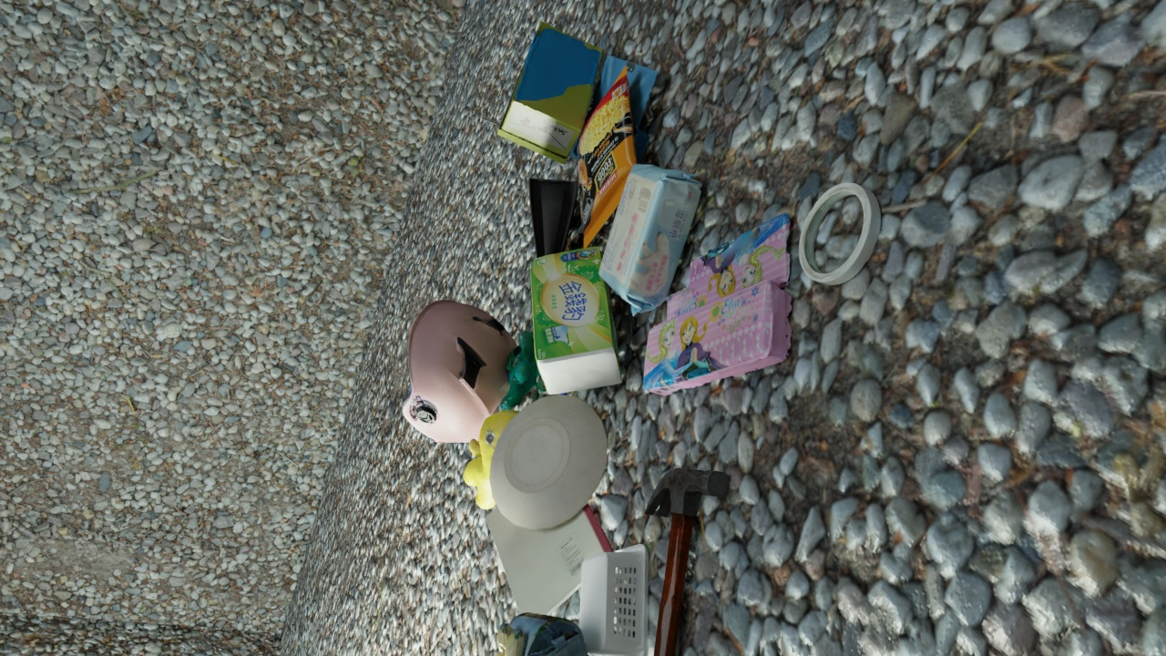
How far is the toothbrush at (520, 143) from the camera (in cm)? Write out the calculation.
Edges: (481, 120), (568, 160)
Actual span across the line of sight: about 15.9 cm
Apparent span = sqrt((568 - 481)^2 + (160 - 120)^2) = 96 px
Focal length: about 840 px
Depth = focal length * actual span / apparent span = 840 * 15.9 / 96 = 139.1 cm
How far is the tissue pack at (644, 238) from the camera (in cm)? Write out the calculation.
Edges: (679, 170), (632, 312)
Actual span across the line of sight: about 18.6 cm
Apparent span = sqrt((679 - 632)^2 + (312 - 170)^2) = 150 px
Depth = focal length * actual span / apparent span = 840 * 18.6 / 150 = 104.2 cm
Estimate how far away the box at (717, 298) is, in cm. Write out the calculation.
Edges: (786, 214), (644, 390)
Actual span across the line of sight: about 24.4 cm
Apparent span = sqrt((786 - 644)^2 + (390 - 214)^2) = 226 px
Depth = focal length * actual span / apparent span = 840 * 24.4 / 226 = 90.7 cm
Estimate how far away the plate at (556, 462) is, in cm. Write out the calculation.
Edges: (549, 395), (548, 529)
Actual span across the line of sight: about 17.9 cm
Apparent span = sqrt((549 - 548)^2 + (529 - 395)^2) = 134 px
Depth = focal length * actual span / apparent span = 840 * 17.9 / 134 = 112.2 cm
